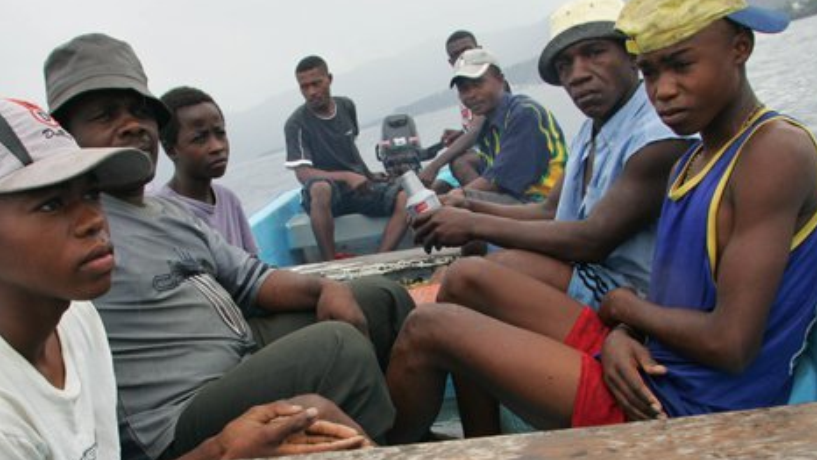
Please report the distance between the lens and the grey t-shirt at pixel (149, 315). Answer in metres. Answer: roughly 1.46m
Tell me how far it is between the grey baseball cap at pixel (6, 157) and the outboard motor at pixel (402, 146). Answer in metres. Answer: roughly 3.63m
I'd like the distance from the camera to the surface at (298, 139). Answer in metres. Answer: roughly 4.18m
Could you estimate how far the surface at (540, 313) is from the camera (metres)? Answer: roughly 1.53m
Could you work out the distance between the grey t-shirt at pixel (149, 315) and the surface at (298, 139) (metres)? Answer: roughly 2.86m
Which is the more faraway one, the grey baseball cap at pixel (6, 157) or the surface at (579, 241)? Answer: the surface at (579, 241)
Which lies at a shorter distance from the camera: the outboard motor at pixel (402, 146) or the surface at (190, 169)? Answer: the surface at (190, 169)
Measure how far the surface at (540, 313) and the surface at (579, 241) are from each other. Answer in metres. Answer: roughly 0.17m
